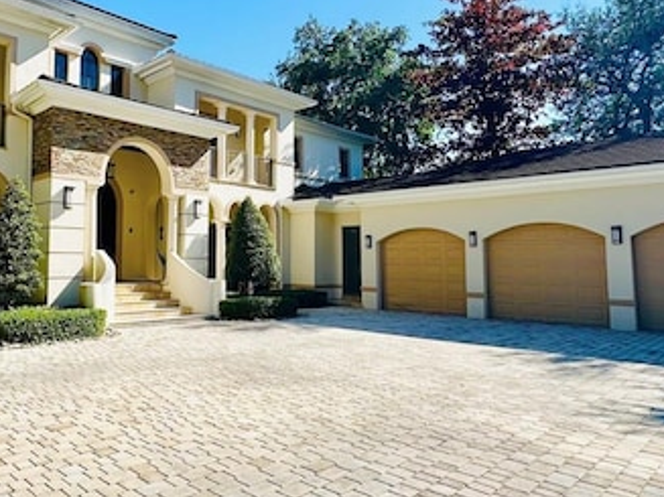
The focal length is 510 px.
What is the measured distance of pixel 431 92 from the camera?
25.6m

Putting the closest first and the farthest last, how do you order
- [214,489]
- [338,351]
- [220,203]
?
[214,489] → [338,351] → [220,203]

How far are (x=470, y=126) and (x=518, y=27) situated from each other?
457 cm

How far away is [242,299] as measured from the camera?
13.1 meters

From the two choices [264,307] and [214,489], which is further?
[264,307]

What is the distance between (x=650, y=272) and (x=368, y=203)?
7.03 m

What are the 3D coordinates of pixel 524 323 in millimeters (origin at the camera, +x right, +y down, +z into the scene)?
(4435, 1755, 14006)

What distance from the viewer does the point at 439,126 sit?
2668 centimetres

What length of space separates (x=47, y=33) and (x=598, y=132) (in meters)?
24.3

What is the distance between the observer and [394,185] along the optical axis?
58.5 ft

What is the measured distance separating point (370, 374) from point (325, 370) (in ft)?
2.11

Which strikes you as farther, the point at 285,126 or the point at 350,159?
the point at 350,159

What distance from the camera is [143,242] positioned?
1543 cm

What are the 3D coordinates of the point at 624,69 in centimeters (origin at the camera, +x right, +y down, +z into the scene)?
(1237, -805, 2564)

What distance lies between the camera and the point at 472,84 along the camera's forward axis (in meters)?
24.7

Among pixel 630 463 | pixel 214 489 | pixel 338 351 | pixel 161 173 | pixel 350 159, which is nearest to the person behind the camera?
pixel 214 489

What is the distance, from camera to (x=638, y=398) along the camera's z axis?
23.4ft

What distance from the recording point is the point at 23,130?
10929 millimetres

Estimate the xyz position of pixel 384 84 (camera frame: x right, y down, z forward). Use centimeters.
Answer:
(235, -843, 2673)

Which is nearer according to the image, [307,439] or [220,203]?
[307,439]

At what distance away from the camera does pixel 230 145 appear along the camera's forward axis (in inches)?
698

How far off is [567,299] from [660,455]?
9.09m

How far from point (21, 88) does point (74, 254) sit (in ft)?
14.5
